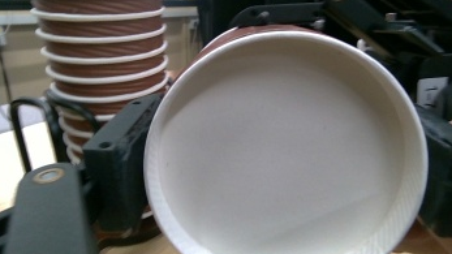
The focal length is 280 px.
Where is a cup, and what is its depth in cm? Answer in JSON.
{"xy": [287, 160], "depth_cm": 8.2}
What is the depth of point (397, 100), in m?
0.076
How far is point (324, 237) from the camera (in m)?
0.081
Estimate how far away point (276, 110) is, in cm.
8.2
